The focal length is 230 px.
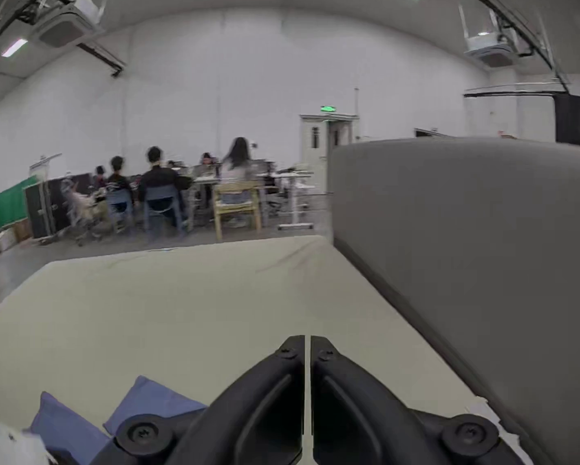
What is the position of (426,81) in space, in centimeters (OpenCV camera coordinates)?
(435.0, -505.6, 573.9)

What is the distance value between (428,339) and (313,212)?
4.029 m

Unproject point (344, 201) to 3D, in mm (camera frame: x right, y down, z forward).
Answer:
(254, -147, 1062)

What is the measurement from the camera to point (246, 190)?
2.826 metres

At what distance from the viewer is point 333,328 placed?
0.597 metres

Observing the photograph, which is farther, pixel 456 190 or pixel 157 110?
pixel 157 110

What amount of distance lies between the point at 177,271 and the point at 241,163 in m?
1.926

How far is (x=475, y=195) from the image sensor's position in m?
0.351

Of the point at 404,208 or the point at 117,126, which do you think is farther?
the point at 117,126

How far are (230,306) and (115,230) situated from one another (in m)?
4.051

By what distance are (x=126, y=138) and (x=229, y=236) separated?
4586 mm

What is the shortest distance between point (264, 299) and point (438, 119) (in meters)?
8.532

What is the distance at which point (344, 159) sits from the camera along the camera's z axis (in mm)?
1011

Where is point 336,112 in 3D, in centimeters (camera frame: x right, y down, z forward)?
(120.9, -325.2, 565.2)

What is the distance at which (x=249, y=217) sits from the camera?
11.835 feet

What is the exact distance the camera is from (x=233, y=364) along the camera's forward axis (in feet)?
1.589

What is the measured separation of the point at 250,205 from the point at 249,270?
2078 mm

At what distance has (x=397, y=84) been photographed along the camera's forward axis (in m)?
5.650

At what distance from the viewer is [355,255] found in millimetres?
980

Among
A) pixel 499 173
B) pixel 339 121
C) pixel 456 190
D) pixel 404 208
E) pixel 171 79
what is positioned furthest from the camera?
pixel 339 121

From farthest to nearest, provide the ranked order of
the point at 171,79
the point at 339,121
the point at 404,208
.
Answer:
1. the point at 339,121
2. the point at 171,79
3. the point at 404,208

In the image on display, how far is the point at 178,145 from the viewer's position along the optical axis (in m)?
5.151
